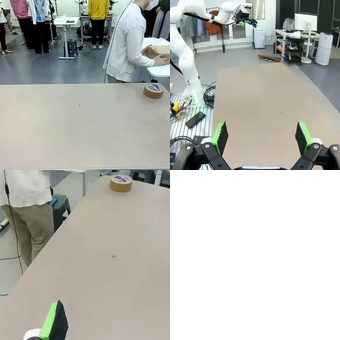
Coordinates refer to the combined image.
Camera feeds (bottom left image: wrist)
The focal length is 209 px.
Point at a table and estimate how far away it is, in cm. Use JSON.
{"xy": [148, 272], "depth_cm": 64.8}
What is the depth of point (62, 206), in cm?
175.4
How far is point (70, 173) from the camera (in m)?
3.031
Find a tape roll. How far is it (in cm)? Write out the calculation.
Position in the image: (120, 183)
Opposite edges: (110, 182), (131, 185)
Apparent span = sqrt((131 - 110)^2 + (185 - 182)^2) = 21 px
Actual span ≈ 10.7 cm
Distance = focal length * actual span / apparent span = 209 * 10.7 / 21 = 106.5 cm
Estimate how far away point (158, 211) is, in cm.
89.6
